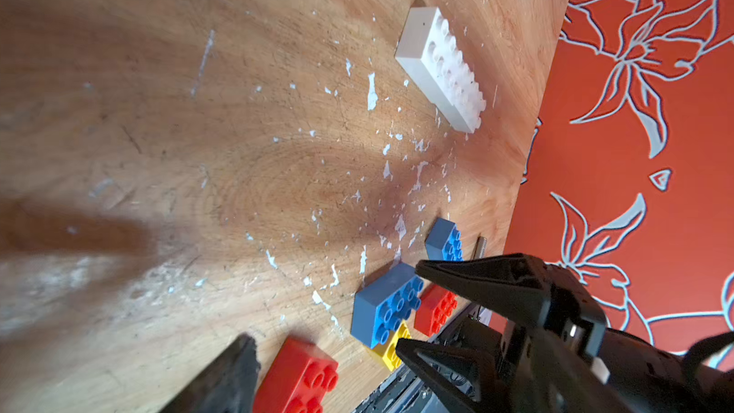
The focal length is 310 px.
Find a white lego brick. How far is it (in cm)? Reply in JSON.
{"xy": [428, 54], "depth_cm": 18.1}
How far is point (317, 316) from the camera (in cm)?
18.1
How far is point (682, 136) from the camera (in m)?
0.604
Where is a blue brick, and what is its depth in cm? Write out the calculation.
Location: (386, 302)
Edge pixels: (354, 336), (414, 272)
Span in pixels = sqrt((414 - 354)**2 + (336 - 272)**2) = 88 px
Real span ~ 6.2 cm
Depth = focal length * real span / span in pixels = 310 * 6.2 / 88 = 21.8 cm
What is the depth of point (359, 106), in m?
0.169
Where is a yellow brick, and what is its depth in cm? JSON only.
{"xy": [386, 351], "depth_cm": 22.8}
